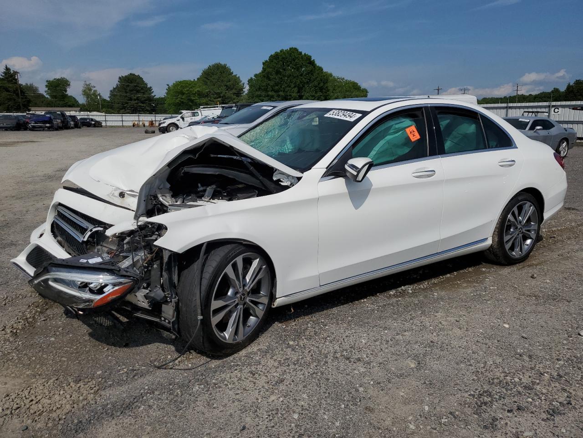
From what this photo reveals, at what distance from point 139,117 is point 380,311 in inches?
3044

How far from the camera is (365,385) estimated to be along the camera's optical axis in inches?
120

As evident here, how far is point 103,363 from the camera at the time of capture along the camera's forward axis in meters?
3.29

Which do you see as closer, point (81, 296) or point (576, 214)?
point (81, 296)

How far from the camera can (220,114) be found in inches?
992

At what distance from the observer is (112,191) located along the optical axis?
154 inches

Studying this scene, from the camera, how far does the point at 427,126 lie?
438cm

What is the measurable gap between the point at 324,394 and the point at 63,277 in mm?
1785

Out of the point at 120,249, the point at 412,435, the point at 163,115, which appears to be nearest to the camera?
the point at 412,435

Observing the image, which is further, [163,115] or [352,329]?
[163,115]

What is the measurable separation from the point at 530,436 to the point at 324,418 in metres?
1.13

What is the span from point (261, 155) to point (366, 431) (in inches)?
78.5

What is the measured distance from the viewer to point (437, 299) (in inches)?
172

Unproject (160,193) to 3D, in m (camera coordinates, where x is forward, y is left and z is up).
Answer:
(3.74, 1.04, 0.20)

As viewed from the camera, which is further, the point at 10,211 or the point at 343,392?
the point at 10,211

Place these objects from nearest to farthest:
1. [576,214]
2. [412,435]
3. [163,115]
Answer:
[412,435], [576,214], [163,115]

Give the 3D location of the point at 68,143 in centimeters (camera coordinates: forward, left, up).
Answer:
(2438, 1148, 390)

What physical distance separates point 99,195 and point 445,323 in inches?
120

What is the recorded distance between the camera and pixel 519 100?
235 ft

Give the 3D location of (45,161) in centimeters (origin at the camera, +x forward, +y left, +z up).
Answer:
(1500, 777, 181)

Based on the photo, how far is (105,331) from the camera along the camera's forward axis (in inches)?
146

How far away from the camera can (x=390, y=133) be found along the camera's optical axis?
13.7 feet

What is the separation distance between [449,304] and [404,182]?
1191mm
